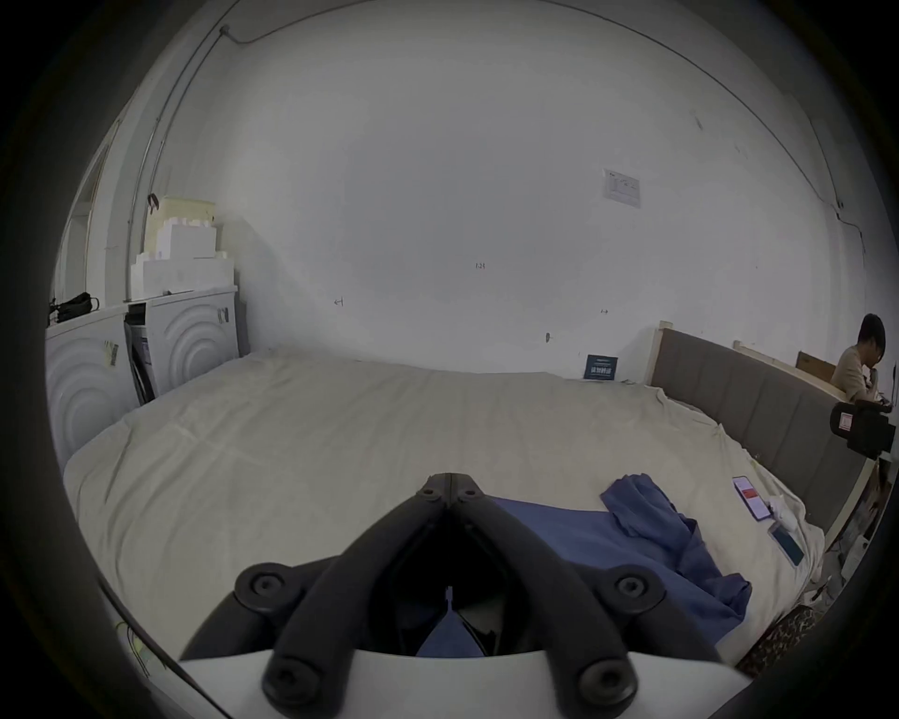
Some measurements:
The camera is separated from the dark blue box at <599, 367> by 117.9 cm.
